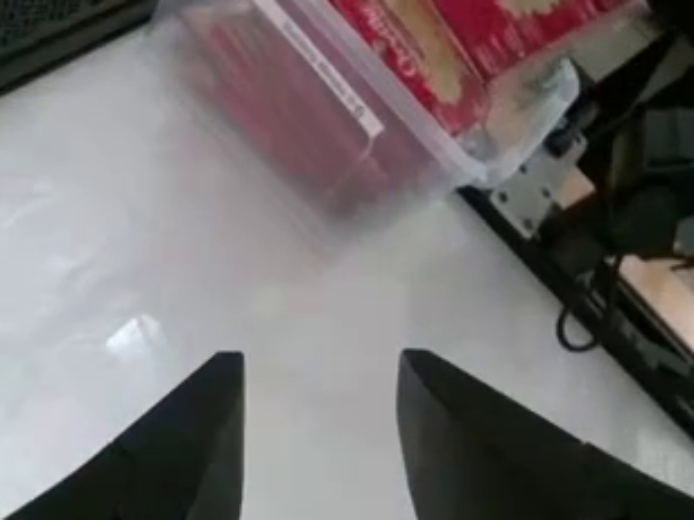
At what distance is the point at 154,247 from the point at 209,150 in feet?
0.305

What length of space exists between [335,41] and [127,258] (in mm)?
174

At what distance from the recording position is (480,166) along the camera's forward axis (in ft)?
1.340

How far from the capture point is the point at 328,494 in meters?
0.437

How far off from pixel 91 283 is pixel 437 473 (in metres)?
0.353

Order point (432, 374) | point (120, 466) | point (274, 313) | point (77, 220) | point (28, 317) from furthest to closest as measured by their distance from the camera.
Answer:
point (274, 313) → point (77, 220) → point (28, 317) → point (432, 374) → point (120, 466)

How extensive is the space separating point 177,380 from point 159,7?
253mm

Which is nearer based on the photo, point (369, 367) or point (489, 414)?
point (489, 414)

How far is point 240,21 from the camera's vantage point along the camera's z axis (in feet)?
1.478

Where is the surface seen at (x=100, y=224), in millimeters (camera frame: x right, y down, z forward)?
(-149, -21, 428)

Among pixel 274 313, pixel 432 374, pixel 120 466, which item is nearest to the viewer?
pixel 120 466

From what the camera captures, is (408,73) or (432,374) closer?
(432,374)

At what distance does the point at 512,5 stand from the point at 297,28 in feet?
0.528

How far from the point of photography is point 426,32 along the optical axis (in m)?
0.495

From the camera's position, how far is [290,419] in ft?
1.456

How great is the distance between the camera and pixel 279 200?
1.707 feet

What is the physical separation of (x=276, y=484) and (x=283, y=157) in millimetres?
222

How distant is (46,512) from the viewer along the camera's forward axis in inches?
2.34

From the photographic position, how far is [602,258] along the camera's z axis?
2.139ft

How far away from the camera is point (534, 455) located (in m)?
0.074

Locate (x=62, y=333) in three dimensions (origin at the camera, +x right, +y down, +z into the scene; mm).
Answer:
(-156, 40, 385)

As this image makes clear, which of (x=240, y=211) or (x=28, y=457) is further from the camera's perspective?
(x=240, y=211)

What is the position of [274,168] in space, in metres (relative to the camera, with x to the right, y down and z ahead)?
(-0.054, -0.066, 0.526)
